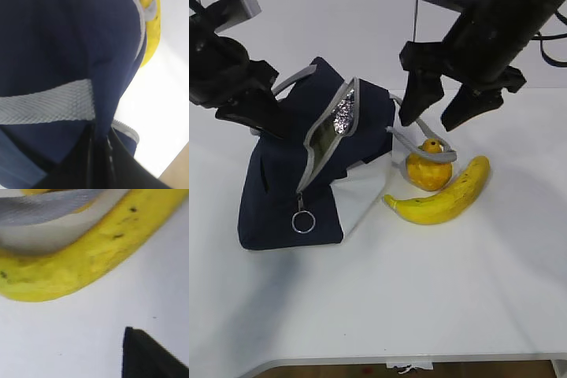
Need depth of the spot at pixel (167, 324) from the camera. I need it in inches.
11.1 inches

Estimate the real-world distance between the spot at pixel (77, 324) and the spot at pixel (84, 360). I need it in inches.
1.2 inches

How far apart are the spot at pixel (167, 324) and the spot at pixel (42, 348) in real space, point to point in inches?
4.1 inches

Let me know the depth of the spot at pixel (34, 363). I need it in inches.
12.2 inches

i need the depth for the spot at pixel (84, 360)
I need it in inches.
11.8 inches

